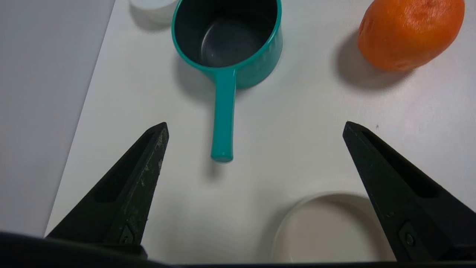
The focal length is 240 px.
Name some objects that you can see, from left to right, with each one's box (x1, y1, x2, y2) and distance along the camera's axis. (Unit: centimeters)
1. teal saucepan: [172, 0, 283, 162], 29.0 cm
2. white bowl: [272, 194, 395, 263], 23.6 cm
3. orange fruit: [358, 0, 465, 71], 18.4 cm

